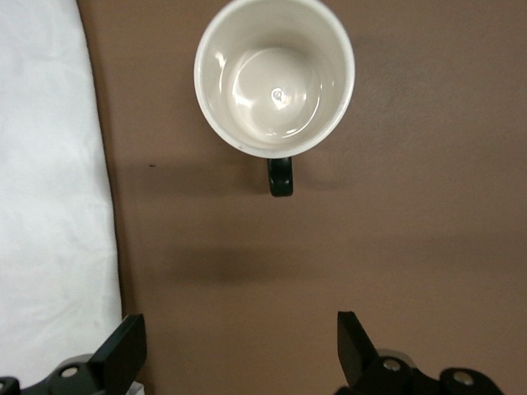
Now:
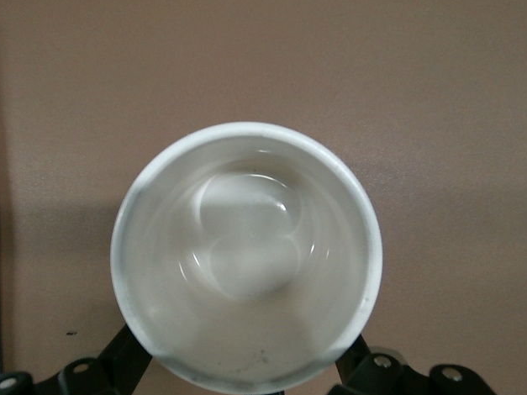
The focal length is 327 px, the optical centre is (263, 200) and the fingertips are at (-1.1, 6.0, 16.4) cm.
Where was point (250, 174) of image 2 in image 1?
[276, 48]
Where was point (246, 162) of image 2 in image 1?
[274, 37]
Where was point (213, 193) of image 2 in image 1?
[249, 62]
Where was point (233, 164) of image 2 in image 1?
[264, 38]
